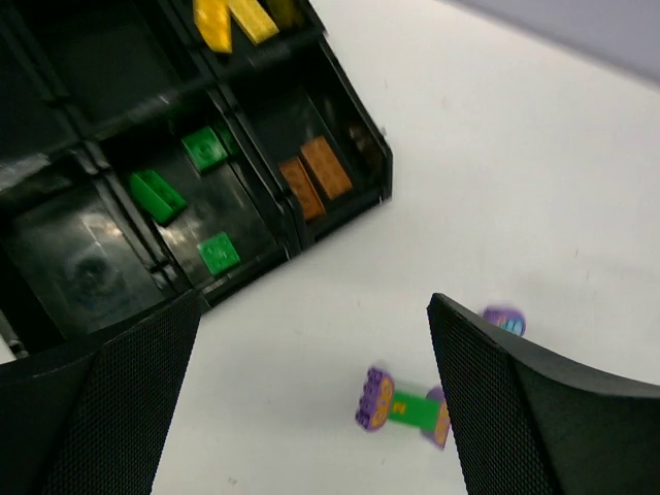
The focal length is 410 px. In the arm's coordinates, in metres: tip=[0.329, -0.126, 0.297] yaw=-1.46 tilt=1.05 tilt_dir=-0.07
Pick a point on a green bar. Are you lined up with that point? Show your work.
Green bar: at (410, 409)
Where the gripper would land, going straight down: (244, 302)
Error right in the picture ≈ 0.178 m
Error up in the picture ≈ -0.112 m
Picture right, in the arm's axes = (cos(yaw), sin(yaw)) = (cos(-1.46), sin(-1.46)) = (0.111, -0.994)
Picture up, in the arm's axes = (-sin(yaw), cos(yaw)) = (0.994, 0.111)
Move = error right × picture right + error up × picture up = 0.178 × (0.111, -0.994) + (-0.112) × (0.994, 0.111) = (-0.092, -0.189) m
New position = tip + move = (0.329, -0.126) + (-0.092, -0.189) = (0.237, -0.315) m
Length of the move = √((-0.092)² + (-0.189)²) = 0.210 m
Lined up (within 0.02 m)? 0.210 ≥ 0.02, so no
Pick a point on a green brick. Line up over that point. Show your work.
Green brick: at (219, 253)
Where the gripper would land, going straight down: (244, 302)
Error right in the picture ≈ -0.029 m
Error up in the picture ≈ 0.048 m
Picture right, in the arm's axes = (cos(yaw), sin(yaw)) = (cos(-1.46), sin(-1.46)) = (0.111, -0.994)
Picture up, in the arm's axes = (-sin(yaw), cos(yaw)) = (0.994, 0.111)
Move = error right × picture right + error up × picture up = -0.029 × (0.111, -0.994) + 0.048 × (0.994, 0.111) = (0.044, 0.034) m
New position = tip + move = (0.329, -0.126) + (0.044, 0.034) = (0.373, -0.092) m
Length of the move = √(0.044² + 0.034²) = 0.056 m
Lined up before moving (within 0.02 m)? 0.056 ≥ 0.02, so no
